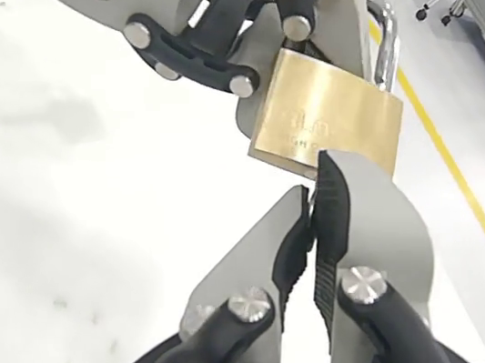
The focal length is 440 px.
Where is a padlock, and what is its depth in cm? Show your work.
Position in the image: (314, 106)
Endpoints: (264, 101), (397, 148)
Span in pixels = sqrt((397 - 264)**2 + (148 - 101)**2) = 141 px
Real span ~ 4.4 cm
Depth = focal length * real span / span in pixels = 440 * 4.4 / 141 = 13.7 cm
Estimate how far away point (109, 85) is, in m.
0.342
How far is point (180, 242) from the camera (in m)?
0.317
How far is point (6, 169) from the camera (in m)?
0.270
